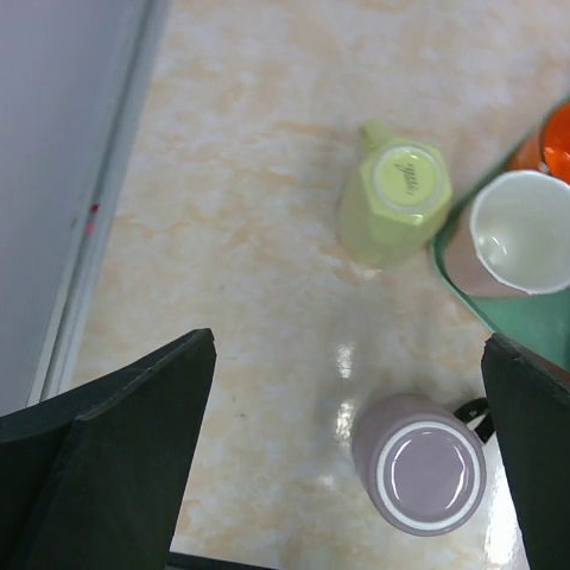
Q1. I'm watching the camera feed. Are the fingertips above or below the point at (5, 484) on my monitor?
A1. above

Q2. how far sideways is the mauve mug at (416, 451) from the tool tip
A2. 4.8 centimeters right

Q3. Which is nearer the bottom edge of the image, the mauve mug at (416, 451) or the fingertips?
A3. the mauve mug at (416, 451)

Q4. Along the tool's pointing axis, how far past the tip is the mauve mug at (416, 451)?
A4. 3.3 centimeters

